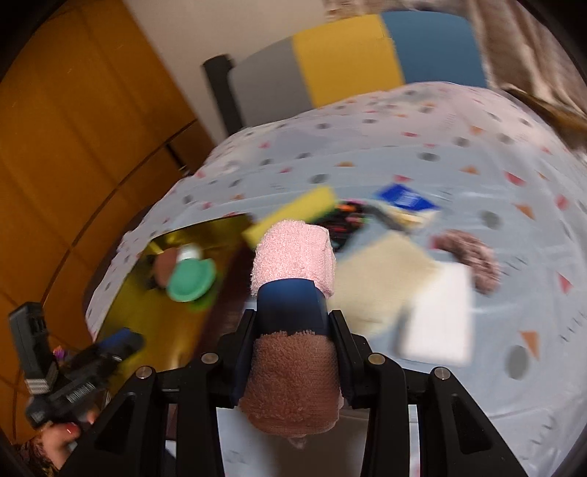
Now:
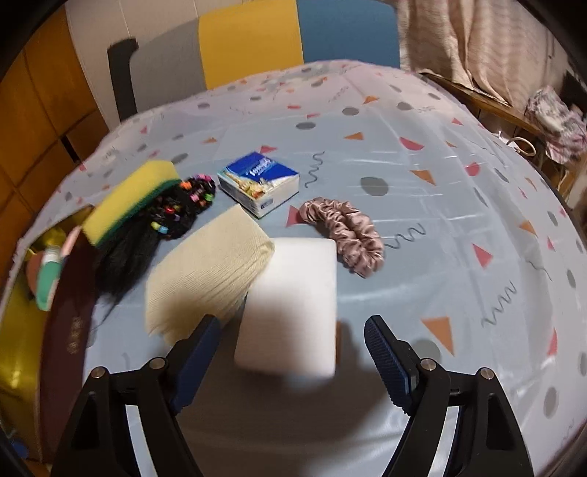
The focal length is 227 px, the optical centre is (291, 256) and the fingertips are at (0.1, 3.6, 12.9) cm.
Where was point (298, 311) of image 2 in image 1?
[448, 317]
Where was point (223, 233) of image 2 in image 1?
[391, 254]
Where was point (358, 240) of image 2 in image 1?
[485, 267]
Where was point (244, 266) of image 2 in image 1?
[413, 281]
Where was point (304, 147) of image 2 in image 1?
[431, 178]
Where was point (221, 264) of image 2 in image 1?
[395, 278]
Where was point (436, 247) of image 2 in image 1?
[533, 275]
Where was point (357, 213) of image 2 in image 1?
[483, 244]
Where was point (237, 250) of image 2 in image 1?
[406, 268]
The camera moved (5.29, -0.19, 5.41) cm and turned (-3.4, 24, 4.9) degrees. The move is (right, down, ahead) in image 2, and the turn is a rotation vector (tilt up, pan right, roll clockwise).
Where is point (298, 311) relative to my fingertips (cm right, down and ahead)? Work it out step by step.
In image 1: (448, 317)
Lens distortion: too large to triangulate
Depth ≈ 13.1 cm
Right of the camera = (x - centre x) · depth / focal length = (298 - 291) · 13.1 / 227 = 0.4 cm
Down from the camera = (y - centre y) · depth / focal length = (311 - 256) · 13.1 / 227 = 3.2 cm
Offset = (right, down, depth) - fingertips = (0.4, 3.2, 13.1) - (0.1, 3.6, 12.9) = (0.3, -0.4, 0.2) cm
Between the fingers? yes
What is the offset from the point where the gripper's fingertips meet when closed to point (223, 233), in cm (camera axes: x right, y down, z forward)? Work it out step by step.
In image 1: (391, 254)
Lens distortion: too large to triangulate
Depth ≈ 15.6 cm
Right of the camera ≈ -4.9 cm
Down from the camera ≈ -1.6 cm
Offset = (right, down, depth) - fingertips = (-4.9, -1.6, 15.6) - (0.1, 3.6, 12.9) = (-5.0, -5.2, 2.7) cm
Between the fingers? no
